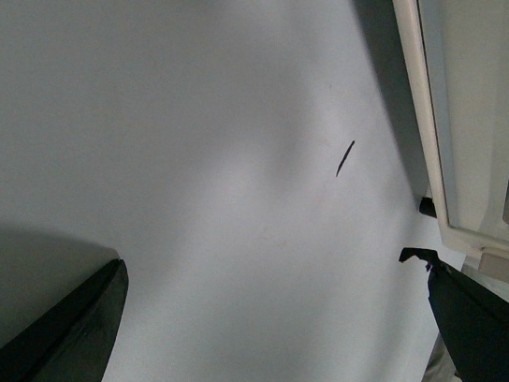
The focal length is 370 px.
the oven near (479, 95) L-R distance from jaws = Right: 4 in.
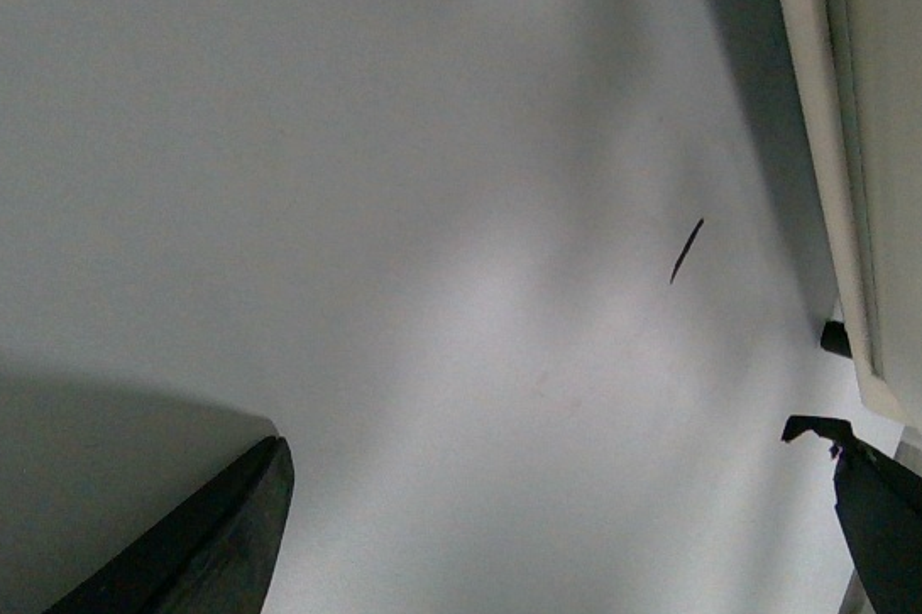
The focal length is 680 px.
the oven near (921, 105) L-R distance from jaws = Right: 3 in.
